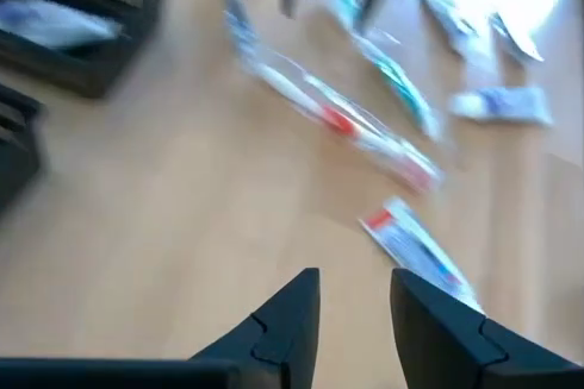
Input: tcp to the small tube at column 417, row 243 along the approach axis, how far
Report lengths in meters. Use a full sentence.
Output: In the gripper's forward direction, the gap from the tips to the small tube at column 417, row 243 measures 0.143 m.
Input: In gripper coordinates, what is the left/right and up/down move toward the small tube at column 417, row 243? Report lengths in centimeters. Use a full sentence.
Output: The alignment correction needed for the small tube at column 417, row 243 in the gripper frame is 5.6 cm to the right and 4.9 cm down.
